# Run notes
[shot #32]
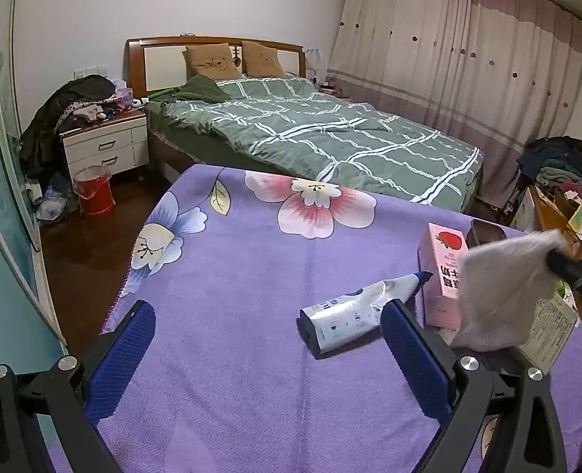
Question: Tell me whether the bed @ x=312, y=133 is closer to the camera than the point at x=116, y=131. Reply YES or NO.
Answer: YES

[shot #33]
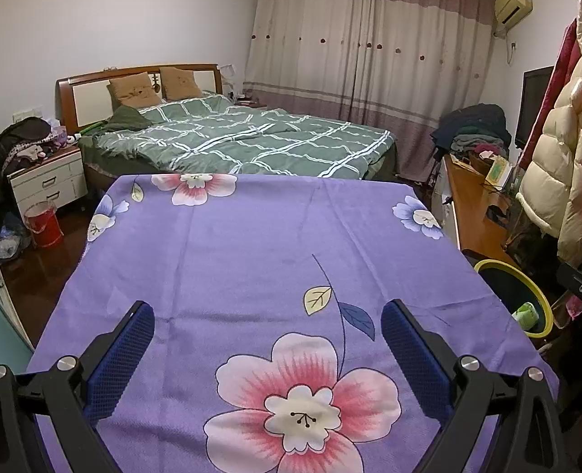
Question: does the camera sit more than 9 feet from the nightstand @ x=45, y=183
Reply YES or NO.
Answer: NO

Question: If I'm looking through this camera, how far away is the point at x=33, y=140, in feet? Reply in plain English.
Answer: I'd say 3.7 feet.

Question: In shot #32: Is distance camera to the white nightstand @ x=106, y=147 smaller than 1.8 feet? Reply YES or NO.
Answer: NO

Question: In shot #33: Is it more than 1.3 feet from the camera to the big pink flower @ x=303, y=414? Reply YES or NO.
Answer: NO

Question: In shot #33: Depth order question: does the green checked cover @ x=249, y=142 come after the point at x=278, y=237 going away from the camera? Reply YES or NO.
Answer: YES

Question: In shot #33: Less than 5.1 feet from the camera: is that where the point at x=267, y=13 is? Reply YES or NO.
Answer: NO

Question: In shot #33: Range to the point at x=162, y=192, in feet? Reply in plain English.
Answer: About 1.6 feet from the camera.

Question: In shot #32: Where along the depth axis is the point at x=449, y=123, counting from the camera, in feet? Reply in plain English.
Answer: Around 8.0 feet.

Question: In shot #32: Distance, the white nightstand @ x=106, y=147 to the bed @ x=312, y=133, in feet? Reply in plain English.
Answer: They're about 4.1 feet apart.

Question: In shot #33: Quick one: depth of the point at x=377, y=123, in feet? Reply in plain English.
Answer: About 9.4 feet from the camera.

